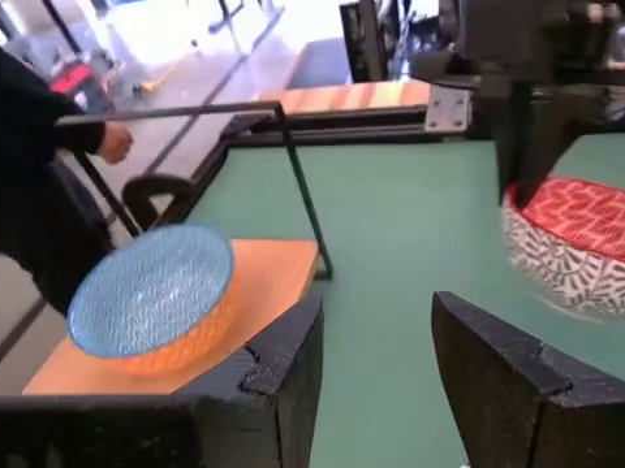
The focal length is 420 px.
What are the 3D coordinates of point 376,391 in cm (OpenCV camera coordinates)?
(5.2, 12.7, 33.3)

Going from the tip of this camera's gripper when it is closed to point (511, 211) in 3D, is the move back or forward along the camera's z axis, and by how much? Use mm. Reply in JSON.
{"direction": "forward", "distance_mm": 132}

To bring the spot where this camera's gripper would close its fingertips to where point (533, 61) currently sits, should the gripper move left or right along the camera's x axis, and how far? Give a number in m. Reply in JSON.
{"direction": "right", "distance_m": 0.103}

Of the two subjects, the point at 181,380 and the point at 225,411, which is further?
the point at 181,380

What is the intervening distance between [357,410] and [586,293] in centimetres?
19.3

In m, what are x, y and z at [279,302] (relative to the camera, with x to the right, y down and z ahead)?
(-0.027, 0.058, 0.358)

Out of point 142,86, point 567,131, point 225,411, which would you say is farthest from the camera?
point 142,86

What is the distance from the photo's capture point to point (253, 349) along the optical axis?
0.074 meters

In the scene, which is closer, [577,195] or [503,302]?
[577,195]

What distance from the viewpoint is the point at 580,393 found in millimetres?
55

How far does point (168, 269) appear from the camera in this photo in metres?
0.351

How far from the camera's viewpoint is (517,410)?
63mm

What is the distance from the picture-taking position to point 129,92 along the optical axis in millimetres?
2983

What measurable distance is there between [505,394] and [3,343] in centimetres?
220.9

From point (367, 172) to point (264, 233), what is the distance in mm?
167

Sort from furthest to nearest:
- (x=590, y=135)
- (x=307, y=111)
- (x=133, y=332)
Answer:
(x=307, y=111)
(x=590, y=135)
(x=133, y=332)

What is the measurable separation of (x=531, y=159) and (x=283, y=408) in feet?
0.817

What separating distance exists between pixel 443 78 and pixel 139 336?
28.6cm

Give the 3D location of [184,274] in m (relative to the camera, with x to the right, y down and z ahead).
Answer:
(-0.103, 0.033, 0.348)

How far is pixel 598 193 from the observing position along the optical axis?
10.55 inches

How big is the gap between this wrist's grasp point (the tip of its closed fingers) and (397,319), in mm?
286

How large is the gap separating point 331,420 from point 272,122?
1.723ft

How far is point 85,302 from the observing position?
1.044ft

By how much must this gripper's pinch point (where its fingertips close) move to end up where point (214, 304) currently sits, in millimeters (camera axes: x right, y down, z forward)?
(-83, 28, 179)

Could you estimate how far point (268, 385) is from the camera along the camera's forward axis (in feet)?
0.200

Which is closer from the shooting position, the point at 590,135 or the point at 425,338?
the point at 425,338

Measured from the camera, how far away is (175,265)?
0.352 meters
